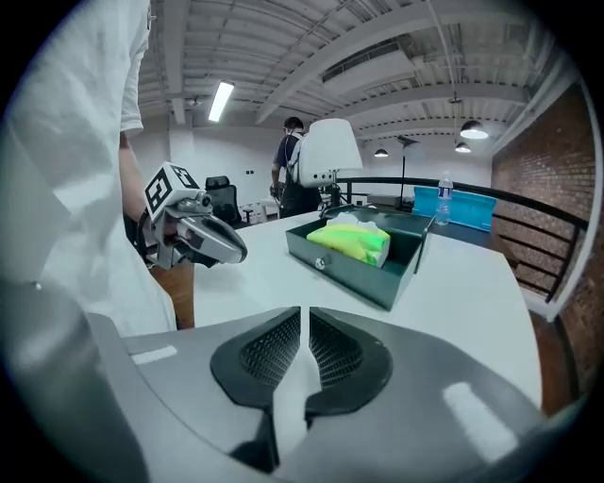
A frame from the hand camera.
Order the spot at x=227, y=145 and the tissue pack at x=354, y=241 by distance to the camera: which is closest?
the tissue pack at x=354, y=241
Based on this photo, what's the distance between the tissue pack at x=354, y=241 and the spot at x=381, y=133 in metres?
5.56 meters
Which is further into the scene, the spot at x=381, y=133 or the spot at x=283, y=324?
the spot at x=381, y=133
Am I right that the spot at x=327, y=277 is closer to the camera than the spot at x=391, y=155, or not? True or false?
true
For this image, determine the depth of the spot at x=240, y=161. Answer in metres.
3.28 meters
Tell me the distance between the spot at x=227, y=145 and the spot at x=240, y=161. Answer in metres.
0.53 meters
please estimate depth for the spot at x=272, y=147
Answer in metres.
3.67 meters
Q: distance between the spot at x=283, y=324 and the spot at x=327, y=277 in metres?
0.16 meters
